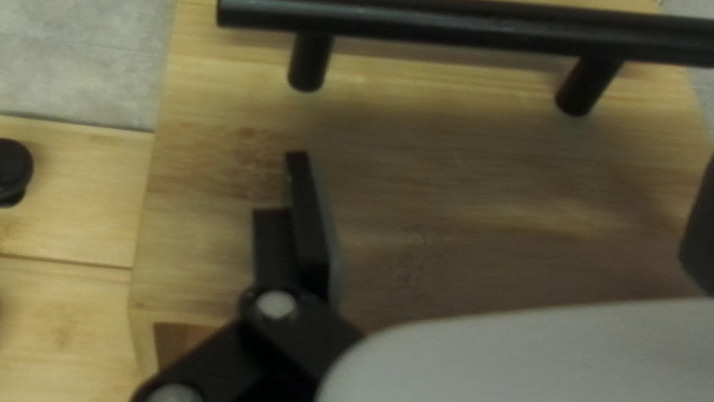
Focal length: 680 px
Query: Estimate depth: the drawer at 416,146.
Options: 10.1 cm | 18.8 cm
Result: 18.8 cm
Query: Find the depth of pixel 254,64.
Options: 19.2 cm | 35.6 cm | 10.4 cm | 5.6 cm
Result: 19.2 cm
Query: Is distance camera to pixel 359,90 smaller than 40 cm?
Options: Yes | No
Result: Yes
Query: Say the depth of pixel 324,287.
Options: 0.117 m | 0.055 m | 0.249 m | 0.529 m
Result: 0.117 m
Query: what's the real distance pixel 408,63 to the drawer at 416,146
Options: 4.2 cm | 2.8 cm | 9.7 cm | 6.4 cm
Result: 2.8 cm
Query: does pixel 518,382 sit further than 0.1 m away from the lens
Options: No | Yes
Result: No
